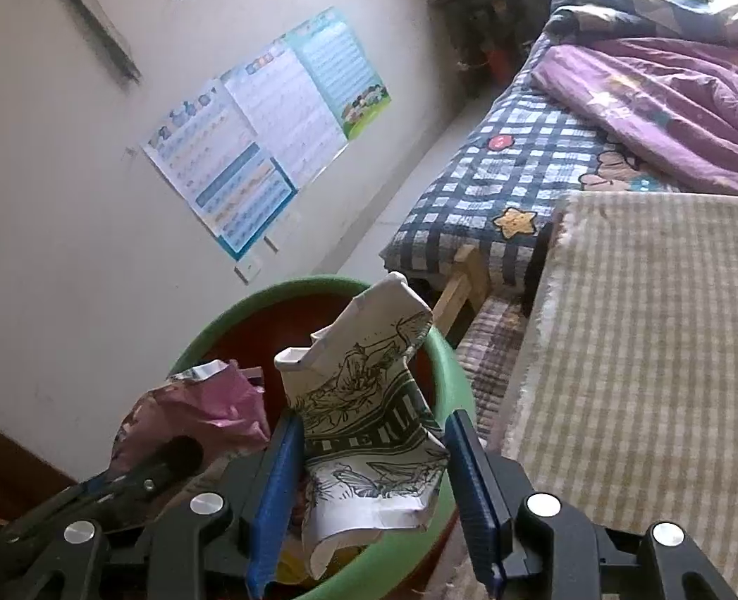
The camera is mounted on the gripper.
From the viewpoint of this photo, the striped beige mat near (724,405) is 0.17 m away.
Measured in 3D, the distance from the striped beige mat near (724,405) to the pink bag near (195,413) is 0.27 m.
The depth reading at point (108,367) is 1.19 m.
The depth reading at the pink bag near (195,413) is 0.18 m.
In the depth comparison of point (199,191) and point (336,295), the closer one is point (336,295).
